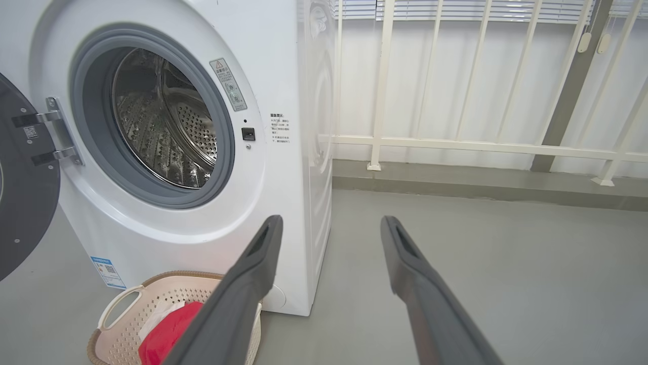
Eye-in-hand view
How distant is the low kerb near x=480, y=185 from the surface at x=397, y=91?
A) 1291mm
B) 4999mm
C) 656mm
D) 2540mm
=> C
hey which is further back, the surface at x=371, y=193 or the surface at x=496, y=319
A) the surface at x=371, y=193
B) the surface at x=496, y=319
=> A
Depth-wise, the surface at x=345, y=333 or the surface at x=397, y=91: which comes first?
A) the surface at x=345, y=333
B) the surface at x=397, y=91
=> A
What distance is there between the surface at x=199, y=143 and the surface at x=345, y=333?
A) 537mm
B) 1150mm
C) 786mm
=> C
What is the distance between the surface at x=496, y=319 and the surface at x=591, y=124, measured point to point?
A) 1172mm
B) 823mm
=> A
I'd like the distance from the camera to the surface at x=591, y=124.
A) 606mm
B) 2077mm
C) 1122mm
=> C
